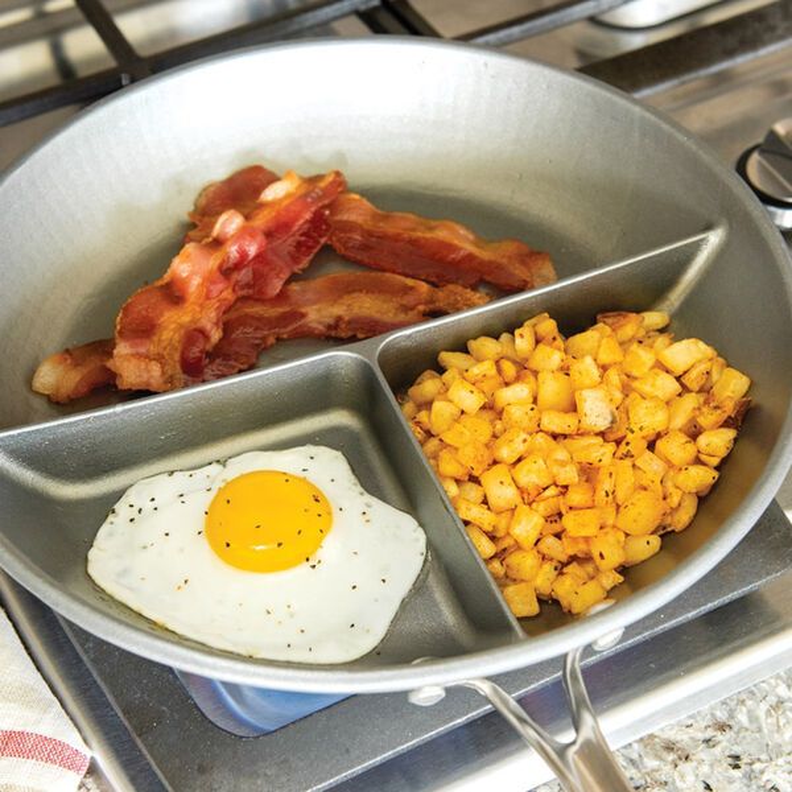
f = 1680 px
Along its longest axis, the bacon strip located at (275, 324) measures 167 mm.
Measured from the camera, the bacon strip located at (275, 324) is 613 mm away.
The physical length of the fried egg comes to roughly 104 mm.
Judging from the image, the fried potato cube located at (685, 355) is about 18 mm long.
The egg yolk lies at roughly 533 mm from the camera.
